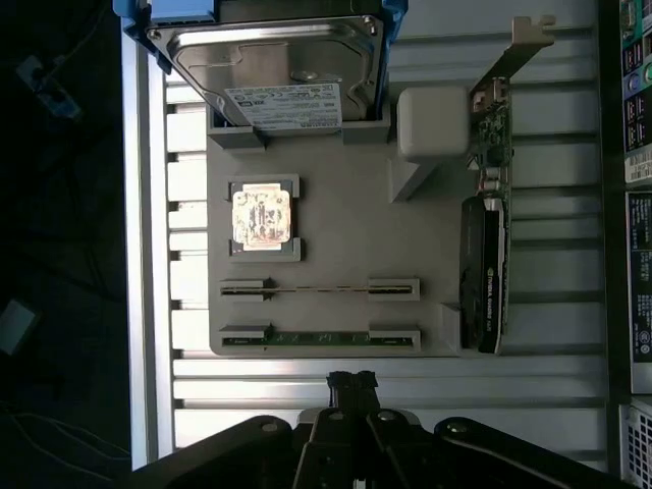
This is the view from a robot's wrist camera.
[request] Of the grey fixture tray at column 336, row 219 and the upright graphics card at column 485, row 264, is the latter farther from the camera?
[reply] No
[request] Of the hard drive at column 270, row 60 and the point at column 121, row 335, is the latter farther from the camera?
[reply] Yes
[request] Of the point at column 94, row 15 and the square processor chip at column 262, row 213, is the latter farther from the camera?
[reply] No
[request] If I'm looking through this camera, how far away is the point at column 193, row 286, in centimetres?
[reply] Around 32.2 cm
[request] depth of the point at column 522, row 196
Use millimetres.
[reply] Around 302 mm
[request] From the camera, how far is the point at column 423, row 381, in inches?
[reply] Around 12.0 in
